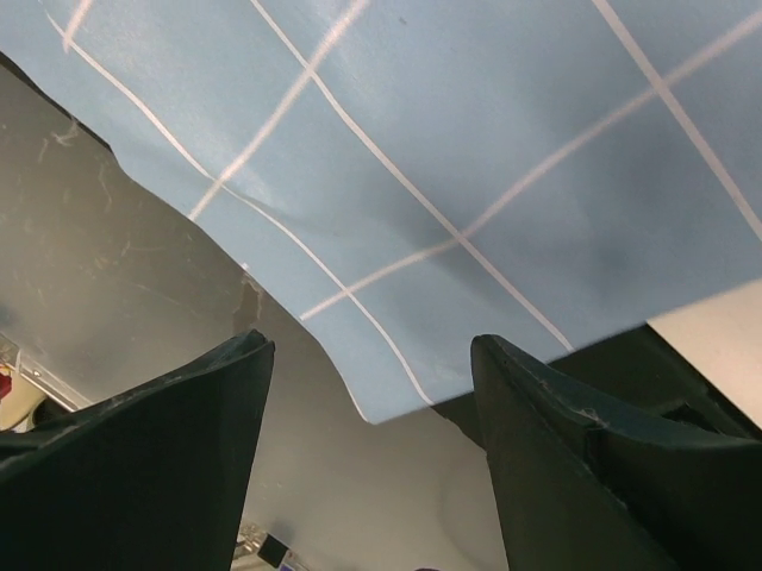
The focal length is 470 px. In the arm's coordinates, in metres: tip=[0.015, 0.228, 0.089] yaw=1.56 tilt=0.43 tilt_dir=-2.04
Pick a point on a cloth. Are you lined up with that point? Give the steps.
Cloth: at (435, 175)
Going straight down, the gripper lands at: (440, 225)
Offset right in the image ≈ -0.004 m
Offset up in the image ≈ 0.023 m
Image right, in the arm's axes = (cos(yaw), sin(yaw)) = (cos(1.56), sin(1.56)) = (0.011, 1.000)
Image up, in the arm's axes = (-sin(yaw), cos(yaw)) = (-1.000, 0.011)
Move = offset right × image right + offset up × image up = -0.004 × (0.011, 1.000) + 0.023 × (-1.000, 0.011) = (-0.023, -0.004) m
New position = tip + move = (0.015, 0.228) + (-0.023, -0.004) = (-0.008, 0.224) m
Length of the move = √((-0.023)² + (-0.004)²) = 0.023 m
Lined up (within 0.02 m)? 0.023 ≥ 0.02, so no
